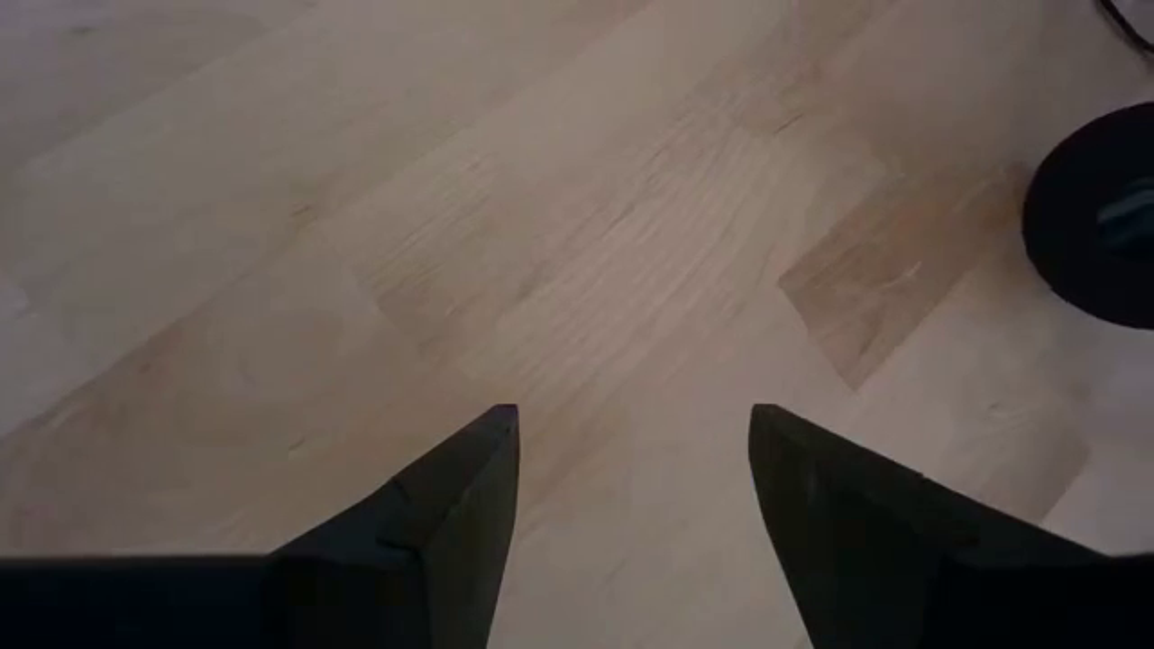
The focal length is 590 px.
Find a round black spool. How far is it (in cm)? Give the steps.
Location: (1088, 219)
Edges: (1088, 125), (1088, 312)
Size in pixels = 312 - 125 = 187 px
Actual size: about 5.9 cm
Distance = focal length * actual size / size in pixels = 590 * 5.9 / 187 = 18.6 cm
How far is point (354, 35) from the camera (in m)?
0.141
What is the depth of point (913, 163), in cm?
19.1
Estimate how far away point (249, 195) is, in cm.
13.2
